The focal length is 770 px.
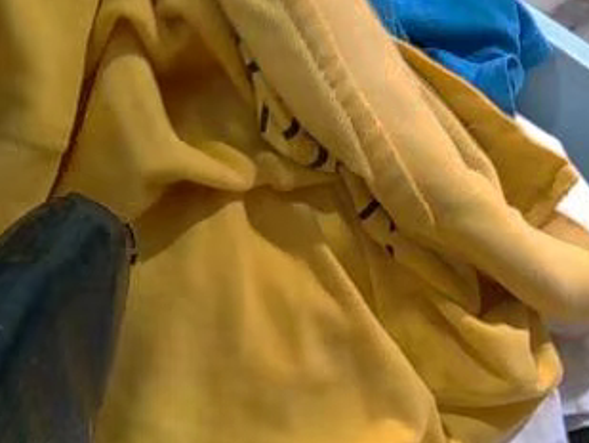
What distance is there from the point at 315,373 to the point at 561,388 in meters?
0.13

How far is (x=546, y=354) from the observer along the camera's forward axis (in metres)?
0.26

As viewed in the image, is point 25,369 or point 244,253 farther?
point 244,253

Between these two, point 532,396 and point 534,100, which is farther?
point 534,100

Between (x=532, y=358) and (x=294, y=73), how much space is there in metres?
0.13

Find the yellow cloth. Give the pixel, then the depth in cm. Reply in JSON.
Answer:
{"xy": [191, 348], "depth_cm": 21.9}

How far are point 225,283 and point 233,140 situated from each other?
1.67 inches

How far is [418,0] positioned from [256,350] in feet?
0.82

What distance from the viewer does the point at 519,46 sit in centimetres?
40.0

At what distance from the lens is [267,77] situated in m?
0.22

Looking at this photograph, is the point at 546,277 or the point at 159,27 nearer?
the point at 159,27

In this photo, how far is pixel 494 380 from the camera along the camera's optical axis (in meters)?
0.25

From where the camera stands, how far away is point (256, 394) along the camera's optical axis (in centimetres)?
22.2

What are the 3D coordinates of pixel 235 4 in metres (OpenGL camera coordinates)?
(-0.016, 0.059, -0.210)

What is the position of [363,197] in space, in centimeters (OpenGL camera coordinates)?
(2.1, 0.7, -23.7)

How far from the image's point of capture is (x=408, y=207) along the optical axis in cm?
23.4

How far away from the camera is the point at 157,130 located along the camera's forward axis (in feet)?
0.68

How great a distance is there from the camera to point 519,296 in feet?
0.85
